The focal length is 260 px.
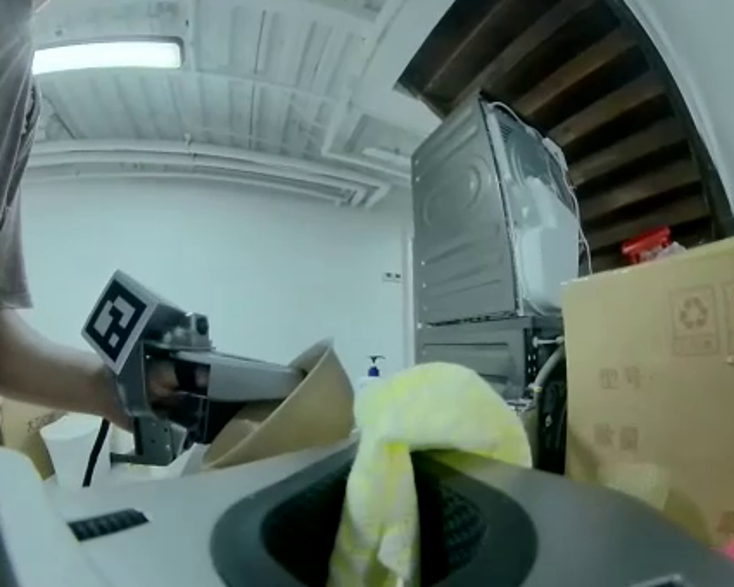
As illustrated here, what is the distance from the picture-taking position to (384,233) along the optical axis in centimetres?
271.6

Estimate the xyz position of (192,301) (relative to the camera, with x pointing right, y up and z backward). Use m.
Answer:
(-1.452, -0.049, -1.958)

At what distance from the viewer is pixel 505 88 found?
118.0 cm

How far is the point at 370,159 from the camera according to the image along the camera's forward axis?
2.020 m

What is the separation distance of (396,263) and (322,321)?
3.256ft

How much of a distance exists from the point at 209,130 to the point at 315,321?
1936 millimetres

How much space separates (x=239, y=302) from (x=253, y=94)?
64.86 inches

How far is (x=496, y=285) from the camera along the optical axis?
69.2cm

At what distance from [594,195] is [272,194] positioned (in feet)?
8.536

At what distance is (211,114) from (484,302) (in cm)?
240.3

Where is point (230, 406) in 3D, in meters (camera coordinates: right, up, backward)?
(-0.111, -0.090, -0.187)

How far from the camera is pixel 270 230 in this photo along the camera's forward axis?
7.536 ft

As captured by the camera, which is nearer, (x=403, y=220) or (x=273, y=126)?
(x=273, y=126)

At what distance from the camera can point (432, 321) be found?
94.8 centimetres

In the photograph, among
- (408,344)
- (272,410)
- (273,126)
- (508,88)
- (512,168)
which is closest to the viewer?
(272,410)

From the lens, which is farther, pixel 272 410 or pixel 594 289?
pixel 594 289

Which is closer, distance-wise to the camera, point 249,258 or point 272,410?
point 272,410

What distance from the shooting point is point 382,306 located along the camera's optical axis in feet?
8.429

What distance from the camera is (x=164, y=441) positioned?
15.8 centimetres

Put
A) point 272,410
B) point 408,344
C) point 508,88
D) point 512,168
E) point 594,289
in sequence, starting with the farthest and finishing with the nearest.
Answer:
point 408,344
point 508,88
point 512,168
point 594,289
point 272,410

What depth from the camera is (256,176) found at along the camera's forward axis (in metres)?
2.179

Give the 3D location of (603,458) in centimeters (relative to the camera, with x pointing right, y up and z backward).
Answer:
(29.7, -20.3, -21.9)

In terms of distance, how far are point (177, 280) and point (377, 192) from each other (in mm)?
1941
